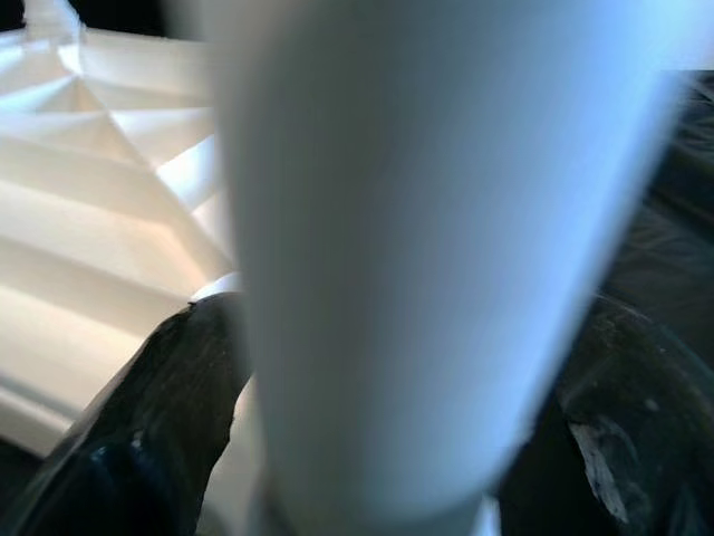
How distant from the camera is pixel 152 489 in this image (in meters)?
0.06

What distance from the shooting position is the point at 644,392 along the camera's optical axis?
6.3 cm

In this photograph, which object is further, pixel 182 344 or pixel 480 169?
pixel 182 344

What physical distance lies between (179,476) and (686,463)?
0.07 metres

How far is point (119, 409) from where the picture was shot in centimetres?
6.0

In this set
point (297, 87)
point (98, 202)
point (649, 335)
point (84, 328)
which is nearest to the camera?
point (297, 87)

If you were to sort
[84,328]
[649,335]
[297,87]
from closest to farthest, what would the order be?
[297,87] < [649,335] < [84,328]

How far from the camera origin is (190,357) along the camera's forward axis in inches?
2.76

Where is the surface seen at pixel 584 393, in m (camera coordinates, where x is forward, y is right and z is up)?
(0.069, 0.035, -0.020)

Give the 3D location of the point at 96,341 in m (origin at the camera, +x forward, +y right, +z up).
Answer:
(0.125, -0.073, -0.022)

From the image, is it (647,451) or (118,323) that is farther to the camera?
(118,323)

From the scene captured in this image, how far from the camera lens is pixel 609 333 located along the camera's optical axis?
6.6cm

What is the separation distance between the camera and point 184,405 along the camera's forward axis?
0.07m

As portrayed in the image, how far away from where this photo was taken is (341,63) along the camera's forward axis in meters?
0.04

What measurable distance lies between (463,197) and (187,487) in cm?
5.7

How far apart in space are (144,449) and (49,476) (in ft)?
0.03

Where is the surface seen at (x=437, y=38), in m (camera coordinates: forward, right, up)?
(0.040, 0.007, 0.020)

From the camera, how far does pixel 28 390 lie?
112 mm

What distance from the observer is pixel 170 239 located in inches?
6.64

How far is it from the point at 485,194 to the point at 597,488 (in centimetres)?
4.9

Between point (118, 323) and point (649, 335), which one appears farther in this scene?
point (118, 323)
